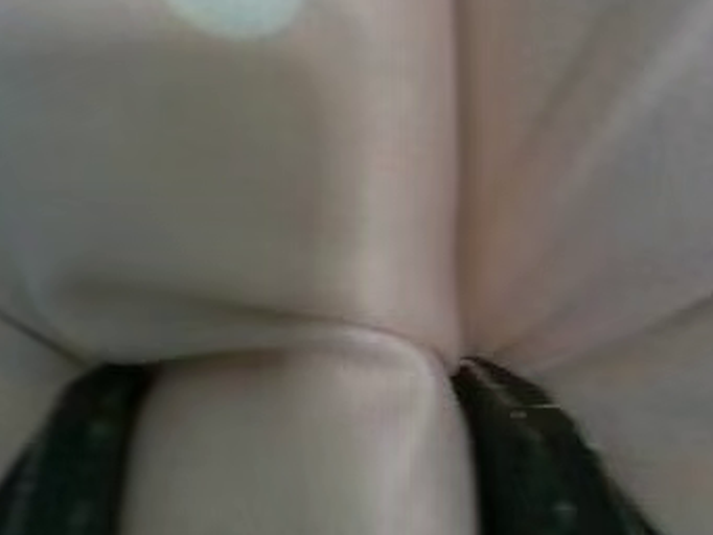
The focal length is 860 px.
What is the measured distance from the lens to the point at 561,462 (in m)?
0.08

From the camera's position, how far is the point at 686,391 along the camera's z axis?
9.2 cm

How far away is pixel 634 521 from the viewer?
0.08m

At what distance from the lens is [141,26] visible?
2.65 inches

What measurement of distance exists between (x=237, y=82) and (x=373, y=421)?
33 mm

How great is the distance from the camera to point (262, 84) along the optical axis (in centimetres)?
7.1

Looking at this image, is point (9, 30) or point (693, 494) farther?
point (693, 494)

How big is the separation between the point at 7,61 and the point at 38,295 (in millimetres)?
27

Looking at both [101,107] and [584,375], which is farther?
[584,375]

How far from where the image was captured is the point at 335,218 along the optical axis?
0.08 metres

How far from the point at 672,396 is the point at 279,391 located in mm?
41

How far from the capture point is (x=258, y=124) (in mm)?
72

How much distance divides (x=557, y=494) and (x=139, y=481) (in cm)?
3.9

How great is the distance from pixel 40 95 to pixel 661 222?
0.06 meters

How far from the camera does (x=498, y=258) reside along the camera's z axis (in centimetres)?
9.5

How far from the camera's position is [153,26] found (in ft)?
0.22

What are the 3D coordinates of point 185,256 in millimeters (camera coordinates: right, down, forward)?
(-16, -1, 79)

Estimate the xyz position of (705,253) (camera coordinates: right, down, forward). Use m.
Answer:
(0.033, -0.001, 0.085)

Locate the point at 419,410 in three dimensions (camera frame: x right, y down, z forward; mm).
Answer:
(6, 14, 83)

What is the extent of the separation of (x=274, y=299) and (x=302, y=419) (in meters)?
0.01
